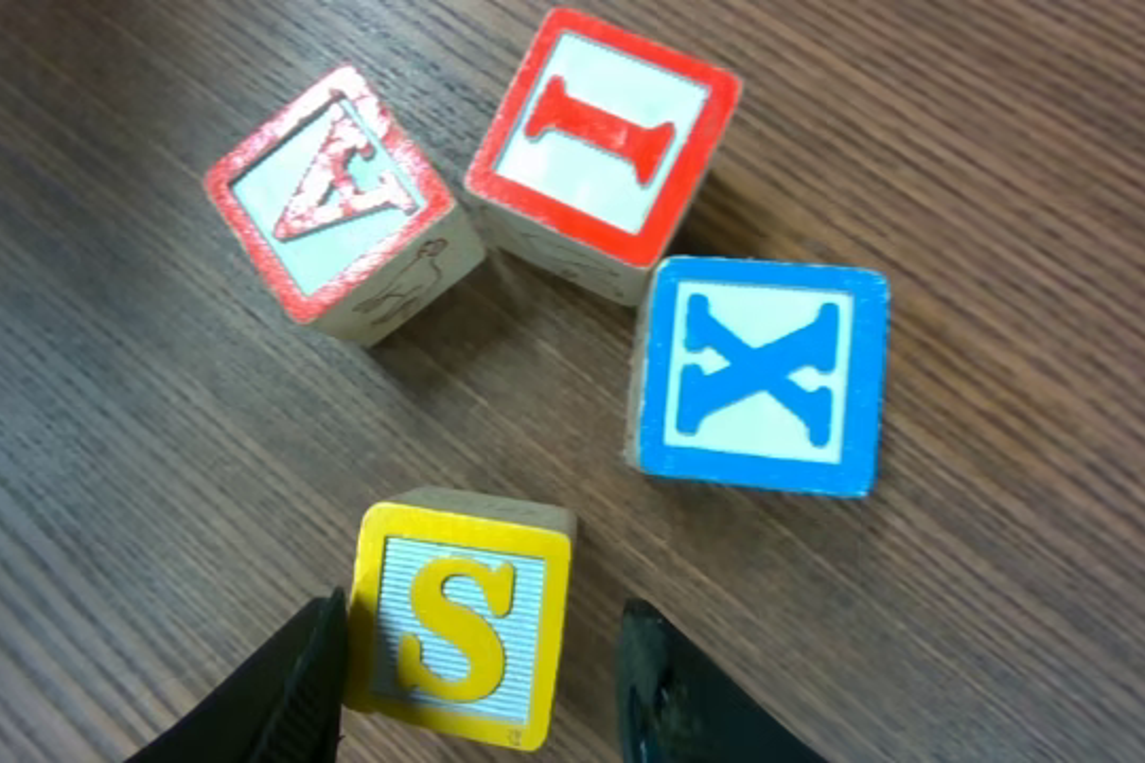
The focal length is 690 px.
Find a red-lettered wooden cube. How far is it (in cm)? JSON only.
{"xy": [333, 200], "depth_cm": 10.2}
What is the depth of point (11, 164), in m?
0.147
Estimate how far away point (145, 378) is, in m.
0.138
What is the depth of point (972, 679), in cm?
11.0
